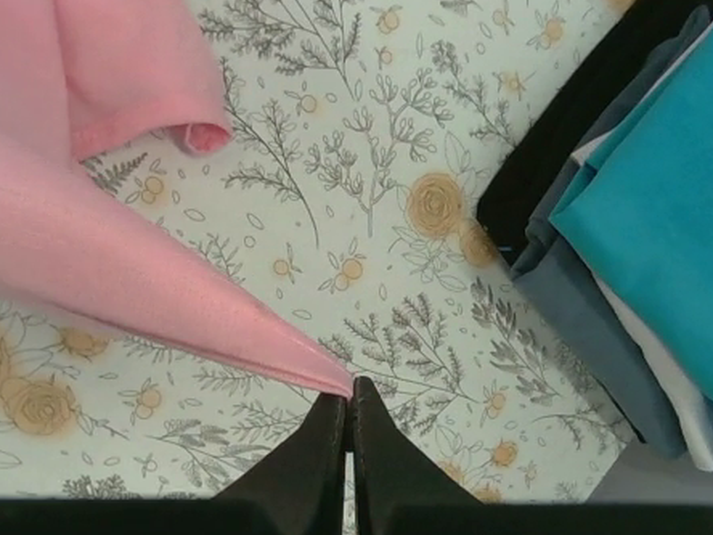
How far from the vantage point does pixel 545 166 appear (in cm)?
38.0

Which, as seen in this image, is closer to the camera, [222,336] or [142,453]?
[222,336]

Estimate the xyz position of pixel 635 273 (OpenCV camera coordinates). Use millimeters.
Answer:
(141, 3, 318)

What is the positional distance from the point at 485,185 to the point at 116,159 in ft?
0.707

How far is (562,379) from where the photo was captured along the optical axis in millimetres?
435

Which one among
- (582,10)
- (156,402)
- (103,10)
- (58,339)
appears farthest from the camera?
(582,10)

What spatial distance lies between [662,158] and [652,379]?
0.142 meters

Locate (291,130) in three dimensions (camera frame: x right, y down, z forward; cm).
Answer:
(-3.5, -7.3, 34.4)

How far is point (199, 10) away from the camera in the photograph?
321 mm

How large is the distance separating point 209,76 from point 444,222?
161mm

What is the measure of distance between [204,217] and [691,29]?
0.323m

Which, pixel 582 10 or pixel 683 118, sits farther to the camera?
pixel 582 10

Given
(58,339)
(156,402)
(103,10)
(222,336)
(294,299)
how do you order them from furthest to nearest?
1. (294,299)
2. (156,402)
3. (58,339)
4. (103,10)
5. (222,336)

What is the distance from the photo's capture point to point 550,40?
0.407 m

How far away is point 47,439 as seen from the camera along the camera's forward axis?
0.305 metres

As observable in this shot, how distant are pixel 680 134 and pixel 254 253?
0.753 feet

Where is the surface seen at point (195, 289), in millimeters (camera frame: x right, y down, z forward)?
(-38, 5, 149)

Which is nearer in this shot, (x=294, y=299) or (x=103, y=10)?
(x=103, y=10)

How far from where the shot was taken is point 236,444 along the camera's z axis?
0.345 metres

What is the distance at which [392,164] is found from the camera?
370 mm

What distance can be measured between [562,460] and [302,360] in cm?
35.5

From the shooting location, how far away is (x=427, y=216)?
38.1cm

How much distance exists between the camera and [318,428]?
0.350ft
